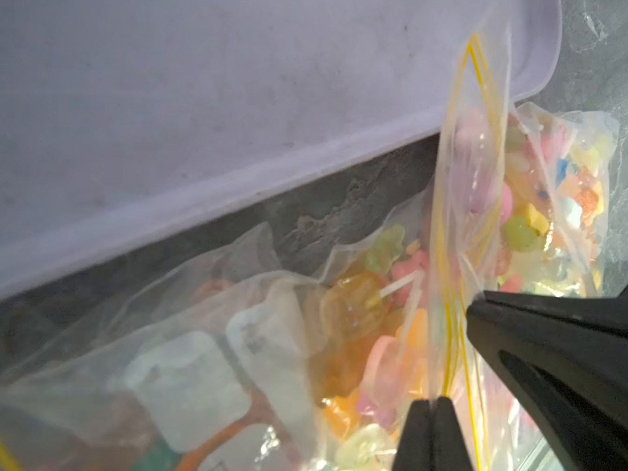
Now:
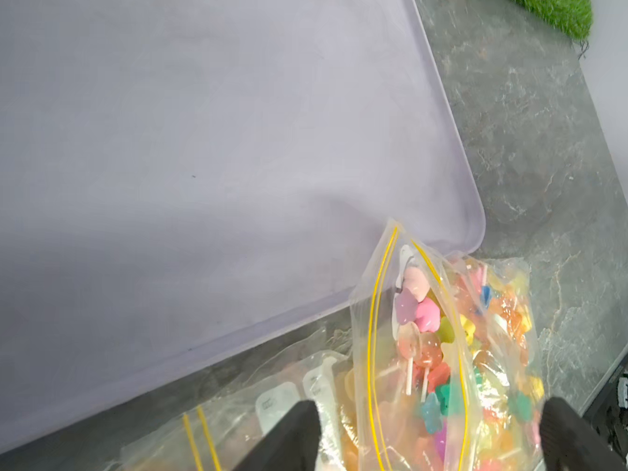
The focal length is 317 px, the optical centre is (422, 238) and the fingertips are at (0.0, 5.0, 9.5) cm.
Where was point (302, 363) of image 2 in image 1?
[225, 294]
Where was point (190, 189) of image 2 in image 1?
out of view
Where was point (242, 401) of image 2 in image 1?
[91, 378]
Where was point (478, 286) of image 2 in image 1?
[554, 157]
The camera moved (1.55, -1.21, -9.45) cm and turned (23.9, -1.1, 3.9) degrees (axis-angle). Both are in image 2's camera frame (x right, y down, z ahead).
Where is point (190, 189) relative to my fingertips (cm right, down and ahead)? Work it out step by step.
In image 1: out of view, so can't triangulate
Estimated depth ~ 16.7 cm
Right of the camera = (x - centre x) * depth / focal length = (190 - 422) * 16.7 / 317 = -12.2 cm
Down from the camera = (y - centre y) * depth / focal length = (189 - 238) * 16.7 / 317 = -2.6 cm
Offset = (right, down, depth) - fingertips = (-12.2, -2.6, 16.7) - (0.0, 5.0, 9.5) = (-12.2, -7.6, 7.2) cm
Would the fingertips close on that exact spot? no
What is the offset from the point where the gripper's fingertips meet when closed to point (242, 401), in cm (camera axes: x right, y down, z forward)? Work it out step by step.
In image 1: (91, 378)
Lens distortion: small
With the camera's turn undone = (91, 378) rotated by (-23.9, 1.1, -3.9) degrees = (1, 615)
Disparity in x = 1 - 242 = -241 px
Pixels from centre = 1 - 422 = -421 px
Depth = (focal length * move right - pixels from centre * move ahead) / disparity = (317 * 1.55 - (-421) * (-9.45)) / (-241) = (491.35 - 3978.45) / (-241) = -3487.1 / (-241) = 14.5 cm
Right of the camera ~ -8.2 cm
Down from the camera ~ 7.0 cm
Offset = (right, down, depth) - fingertips = (-8.2, 7.0, 14.5) - (0.0, 5.0, 9.5) = (-8.2, 2.0, 5.0) cm
Would the fingertips close on that exact spot? no
